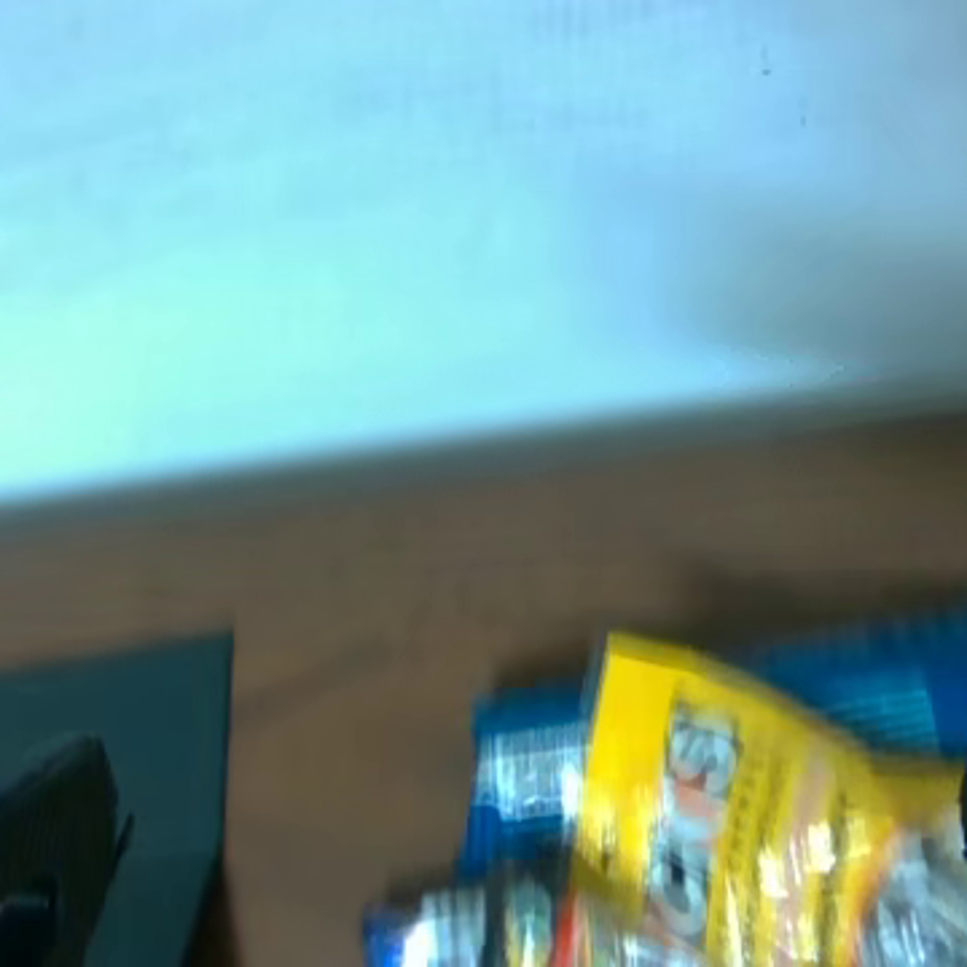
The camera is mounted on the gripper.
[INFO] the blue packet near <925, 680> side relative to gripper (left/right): right
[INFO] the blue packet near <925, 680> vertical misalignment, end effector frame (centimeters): down 8
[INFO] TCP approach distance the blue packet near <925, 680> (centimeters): 13
